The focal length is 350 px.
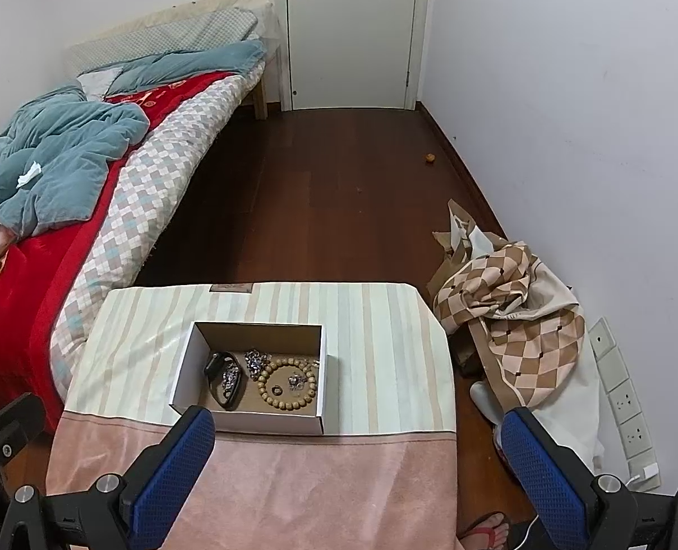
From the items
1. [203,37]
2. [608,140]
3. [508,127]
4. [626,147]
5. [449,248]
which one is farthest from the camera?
[203,37]

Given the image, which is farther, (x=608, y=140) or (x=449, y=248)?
(x=449, y=248)

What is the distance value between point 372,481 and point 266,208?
1238mm

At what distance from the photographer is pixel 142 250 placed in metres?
0.66

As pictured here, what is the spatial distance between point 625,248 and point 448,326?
0.47m

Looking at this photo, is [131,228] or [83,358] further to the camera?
[131,228]

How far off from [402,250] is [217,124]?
833mm

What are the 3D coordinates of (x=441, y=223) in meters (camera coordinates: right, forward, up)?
(0.414, 1.359, 0.217)

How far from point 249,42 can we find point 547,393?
81.04 inches

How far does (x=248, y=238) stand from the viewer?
1.29m

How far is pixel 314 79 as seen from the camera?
2.04 meters

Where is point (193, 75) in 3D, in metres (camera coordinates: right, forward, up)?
(-0.734, 1.417, 1.015)

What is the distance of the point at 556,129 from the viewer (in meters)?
0.80

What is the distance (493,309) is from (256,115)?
78.59 inches

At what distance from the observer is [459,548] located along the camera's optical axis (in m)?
0.30

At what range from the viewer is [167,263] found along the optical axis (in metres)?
1.20

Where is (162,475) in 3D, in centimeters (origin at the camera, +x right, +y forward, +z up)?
(-4.7, 6.9, -5.0)

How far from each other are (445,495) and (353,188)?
1343 mm

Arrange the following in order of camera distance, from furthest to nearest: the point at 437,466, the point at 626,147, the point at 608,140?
1. the point at 608,140
2. the point at 626,147
3. the point at 437,466

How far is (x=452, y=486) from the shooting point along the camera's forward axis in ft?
1.11

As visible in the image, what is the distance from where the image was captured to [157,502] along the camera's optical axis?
6.4cm

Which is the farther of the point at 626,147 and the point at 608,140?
the point at 608,140

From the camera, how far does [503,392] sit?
649mm
